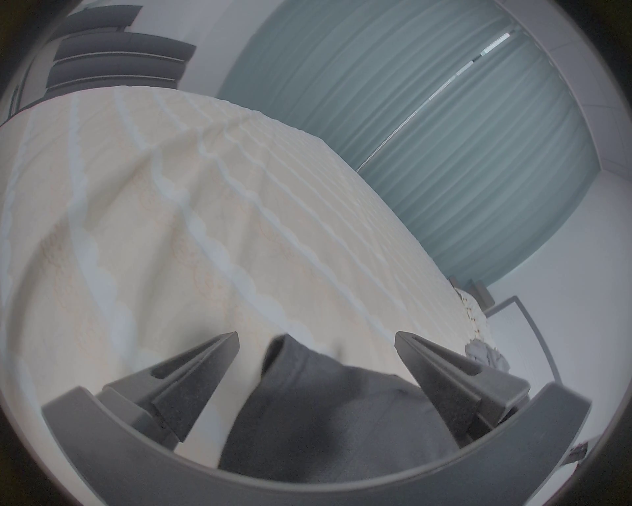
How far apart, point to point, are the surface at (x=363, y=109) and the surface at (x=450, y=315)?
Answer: 1.363 meters
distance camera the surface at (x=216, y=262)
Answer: 0.108 meters
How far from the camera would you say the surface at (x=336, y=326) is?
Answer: 0.145 meters
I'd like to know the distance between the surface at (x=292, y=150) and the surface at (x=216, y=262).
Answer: 0.393 meters
